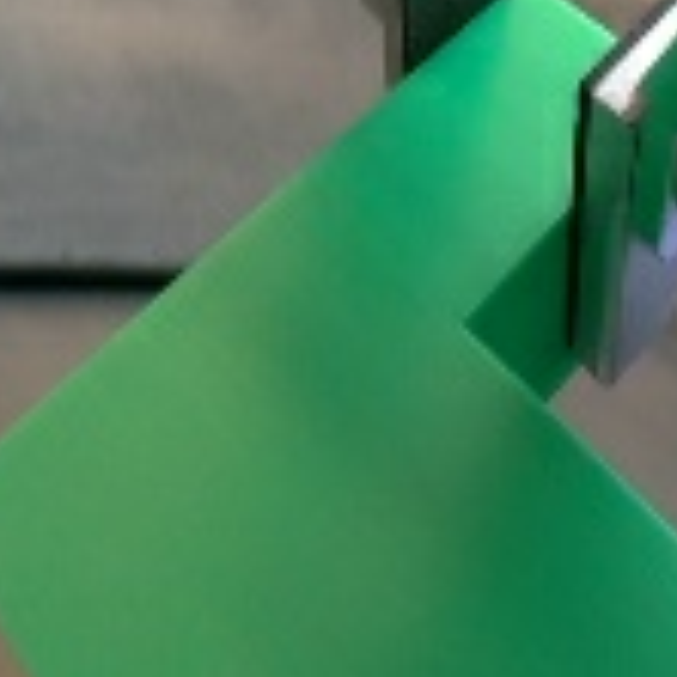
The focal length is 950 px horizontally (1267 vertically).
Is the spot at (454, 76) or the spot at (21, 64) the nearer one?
Going with the spot at (454, 76).
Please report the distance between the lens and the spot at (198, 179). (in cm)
Close to 35.9 cm.
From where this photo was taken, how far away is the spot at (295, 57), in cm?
Looks like 42.2 cm.
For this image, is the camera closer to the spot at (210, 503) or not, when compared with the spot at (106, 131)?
Yes.
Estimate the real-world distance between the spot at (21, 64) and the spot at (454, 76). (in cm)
Looks like 21.9 cm.
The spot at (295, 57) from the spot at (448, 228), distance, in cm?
approx 31.1 cm
